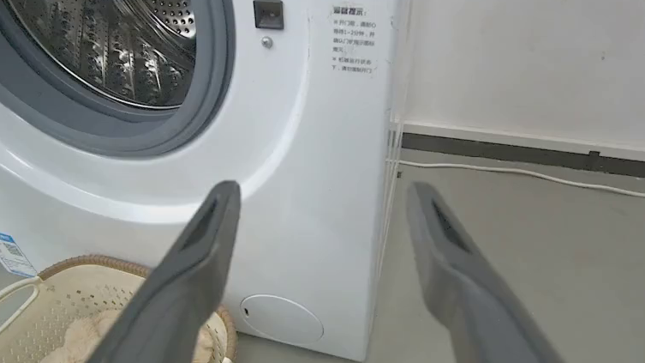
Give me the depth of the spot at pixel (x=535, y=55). approx. 780 mm
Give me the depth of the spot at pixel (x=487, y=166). approx. 909 mm
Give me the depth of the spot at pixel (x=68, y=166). approx. 492 mm
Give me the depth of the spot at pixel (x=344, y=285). approx. 466 mm
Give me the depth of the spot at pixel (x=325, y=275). approx. 462 mm
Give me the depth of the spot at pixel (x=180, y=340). approx. 72 mm
